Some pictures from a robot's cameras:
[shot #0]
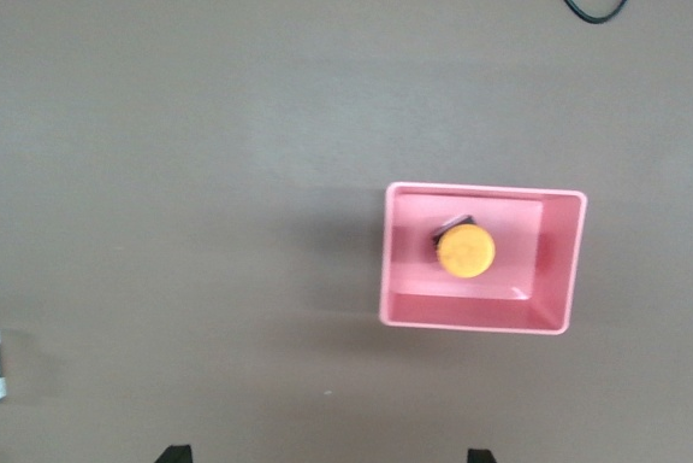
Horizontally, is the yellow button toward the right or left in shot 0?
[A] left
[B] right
B
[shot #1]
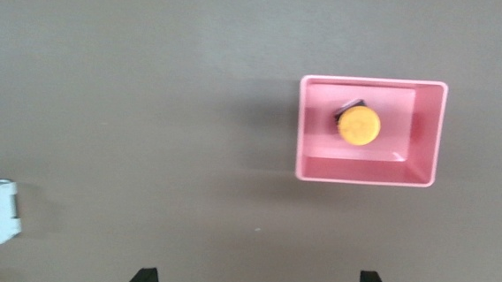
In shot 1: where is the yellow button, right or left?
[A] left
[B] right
B
